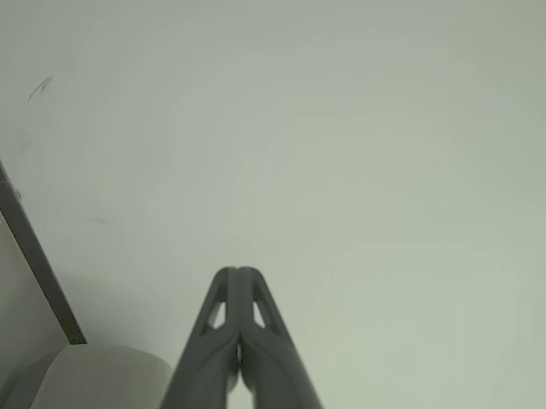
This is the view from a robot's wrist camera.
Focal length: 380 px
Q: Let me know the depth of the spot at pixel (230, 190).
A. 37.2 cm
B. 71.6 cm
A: B. 71.6 cm
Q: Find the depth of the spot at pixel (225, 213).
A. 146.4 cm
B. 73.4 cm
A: B. 73.4 cm
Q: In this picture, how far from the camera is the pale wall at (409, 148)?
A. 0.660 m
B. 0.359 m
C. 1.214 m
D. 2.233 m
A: A. 0.660 m
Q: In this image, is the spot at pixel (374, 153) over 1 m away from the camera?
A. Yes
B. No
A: B. No
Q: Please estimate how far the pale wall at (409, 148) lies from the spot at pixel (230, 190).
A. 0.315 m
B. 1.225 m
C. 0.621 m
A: A. 0.315 m
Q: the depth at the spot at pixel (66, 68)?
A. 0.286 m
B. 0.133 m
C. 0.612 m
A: C. 0.612 m
